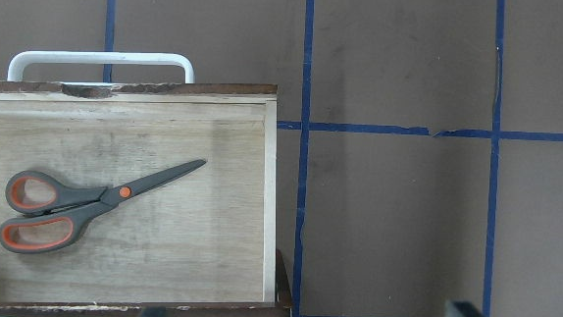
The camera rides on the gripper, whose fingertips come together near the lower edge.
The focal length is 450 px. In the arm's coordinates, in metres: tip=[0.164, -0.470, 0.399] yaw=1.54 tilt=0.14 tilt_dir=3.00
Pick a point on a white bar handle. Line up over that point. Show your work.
White bar handle: pixel (25, 58)
Where the gripper would land: (276, 209)
Offset right in the picture ≈ -0.231 m
Offset up in the picture ≈ 0.155 m
Picture right, in the arm's axes = (cos(yaw), sin(yaw)) = (cos(1.54), sin(1.54)) = (0.031, 1.000)
Picture up, in the arm's axes = (-sin(yaw), cos(yaw)) = (-1.000, 0.031)
Move = offset right × picture right + offset up × picture up = -0.231 × (0.031, 1.000) + 0.155 × (-1.000, 0.031) = (-0.162, -0.226) m
New position = tip + move = (0.164, -0.470) + (-0.162, -0.226) = (0.002, -0.696) m
Distance to move = √((-0.162)² + (-0.226)²) = 0.278 m
Lined up already (within 0.02 m)? 0.278 ≥ 0.02, so no
